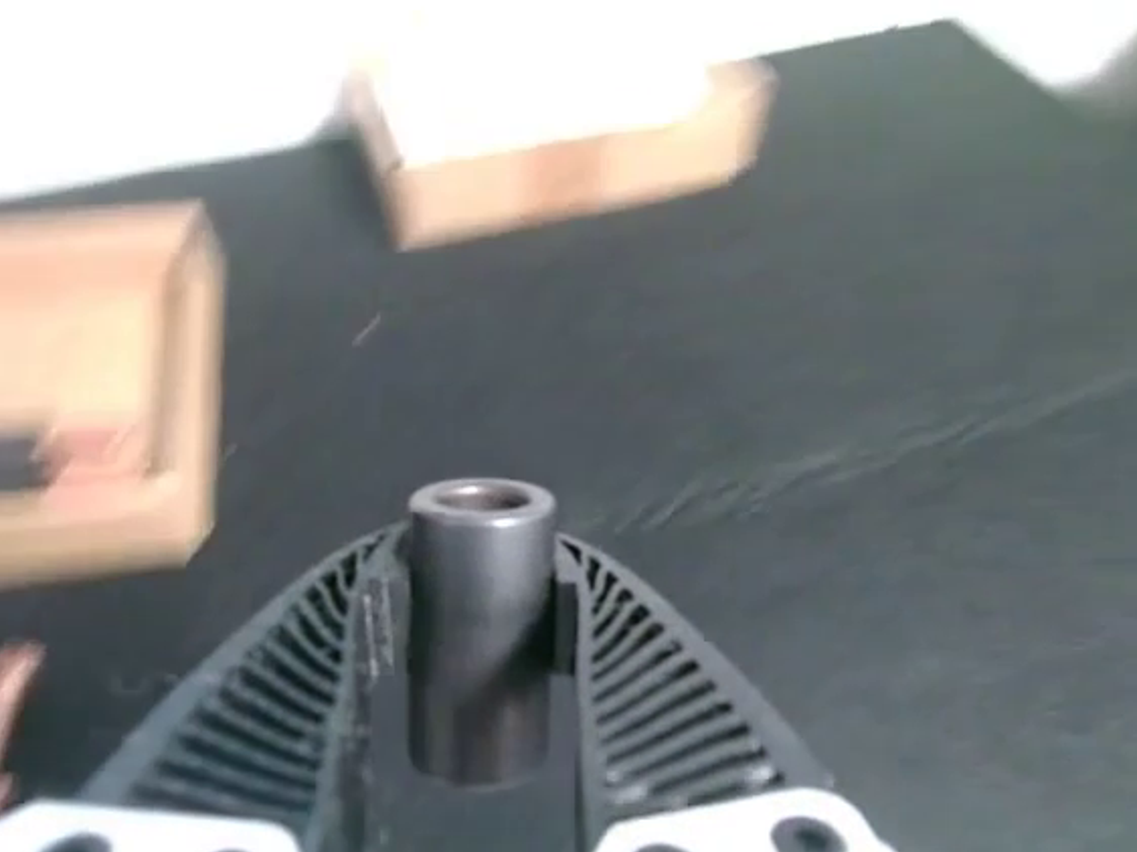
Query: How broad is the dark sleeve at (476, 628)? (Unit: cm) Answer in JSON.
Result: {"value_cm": 1.7}
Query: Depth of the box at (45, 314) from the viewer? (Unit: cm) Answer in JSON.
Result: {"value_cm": 42.4}
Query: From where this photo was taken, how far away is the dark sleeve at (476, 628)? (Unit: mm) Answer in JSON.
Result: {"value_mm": 120}
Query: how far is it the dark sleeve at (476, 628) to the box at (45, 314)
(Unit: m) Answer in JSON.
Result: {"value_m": 0.374}
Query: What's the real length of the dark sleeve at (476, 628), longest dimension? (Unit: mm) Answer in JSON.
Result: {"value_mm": 41}
